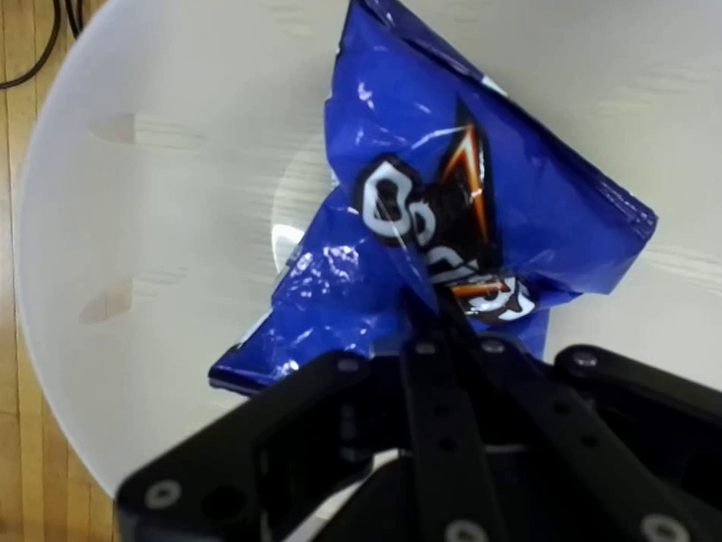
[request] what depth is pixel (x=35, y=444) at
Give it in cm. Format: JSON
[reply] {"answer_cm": 129.8}
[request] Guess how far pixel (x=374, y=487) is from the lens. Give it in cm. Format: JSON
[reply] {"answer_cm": 9.0}
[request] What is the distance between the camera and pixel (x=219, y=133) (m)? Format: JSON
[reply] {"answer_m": 0.175}
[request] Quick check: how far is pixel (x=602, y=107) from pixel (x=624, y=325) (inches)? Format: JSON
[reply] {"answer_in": 3.0}
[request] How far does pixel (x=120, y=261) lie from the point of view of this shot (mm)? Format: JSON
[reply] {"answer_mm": 162}
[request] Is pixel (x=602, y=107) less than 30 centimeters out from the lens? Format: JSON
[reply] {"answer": true}
